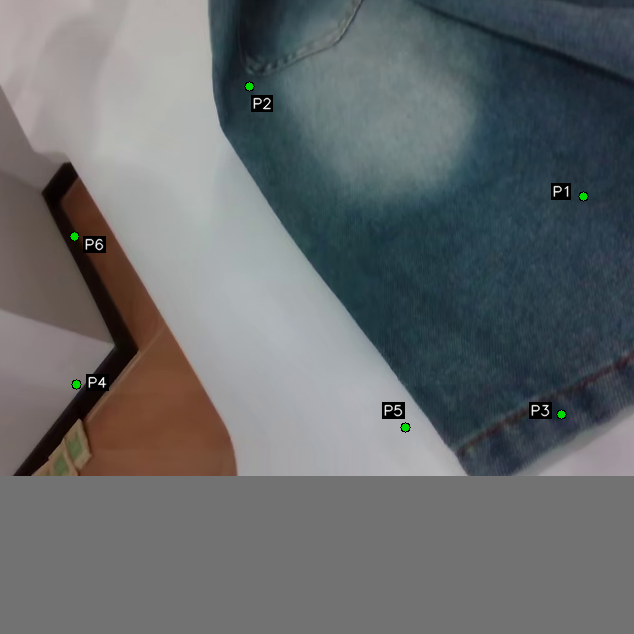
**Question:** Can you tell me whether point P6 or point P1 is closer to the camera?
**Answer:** Point P1.

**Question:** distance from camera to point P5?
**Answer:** 242 mm.

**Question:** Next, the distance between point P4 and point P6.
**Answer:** 494 mm.

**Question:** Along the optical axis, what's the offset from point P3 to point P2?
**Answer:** 173 mm.

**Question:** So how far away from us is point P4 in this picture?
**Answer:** 1444 mm.

